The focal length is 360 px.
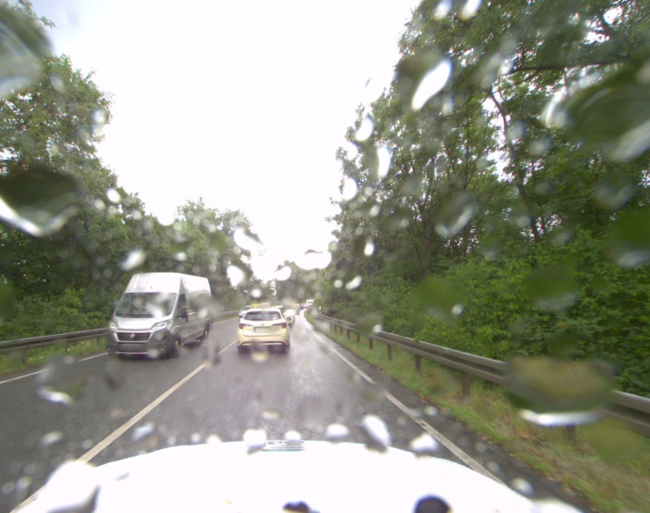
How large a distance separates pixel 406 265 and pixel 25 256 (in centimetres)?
2102

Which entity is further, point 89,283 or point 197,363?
point 89,283

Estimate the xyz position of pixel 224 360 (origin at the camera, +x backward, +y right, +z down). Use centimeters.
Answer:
(-939, -279, 282)

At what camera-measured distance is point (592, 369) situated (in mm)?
6236

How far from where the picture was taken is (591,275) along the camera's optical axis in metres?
7.88

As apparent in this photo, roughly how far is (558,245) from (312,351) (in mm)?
6947

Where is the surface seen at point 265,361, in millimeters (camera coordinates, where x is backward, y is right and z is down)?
(-9346, -1635, 2795)

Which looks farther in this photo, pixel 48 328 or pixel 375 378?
pixel 48 328

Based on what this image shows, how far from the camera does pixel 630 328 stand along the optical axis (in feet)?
22.6

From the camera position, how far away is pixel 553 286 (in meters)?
7.86

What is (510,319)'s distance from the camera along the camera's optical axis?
23.5 feet

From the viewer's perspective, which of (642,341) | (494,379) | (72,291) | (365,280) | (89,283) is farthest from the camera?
(365,280)

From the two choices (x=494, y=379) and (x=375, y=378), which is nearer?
(x=494, y=379)

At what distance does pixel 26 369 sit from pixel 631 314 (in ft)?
41.6

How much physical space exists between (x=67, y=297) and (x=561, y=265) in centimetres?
1737

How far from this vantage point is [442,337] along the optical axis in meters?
7.36

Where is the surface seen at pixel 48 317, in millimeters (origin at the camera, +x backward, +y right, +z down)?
(-12499, -10832, 2268)

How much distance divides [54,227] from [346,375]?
57.5 feet

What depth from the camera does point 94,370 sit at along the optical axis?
7.63 meters

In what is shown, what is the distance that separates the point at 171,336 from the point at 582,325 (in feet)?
31.8

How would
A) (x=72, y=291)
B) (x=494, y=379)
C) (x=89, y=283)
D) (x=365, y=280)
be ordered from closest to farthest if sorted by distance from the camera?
(x=494, y=379) → (x=72, y=291) → (x=89, y=283) → (x=365, y=280)

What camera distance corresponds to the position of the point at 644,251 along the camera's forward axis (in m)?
8.07

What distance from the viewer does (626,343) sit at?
21.3 feet
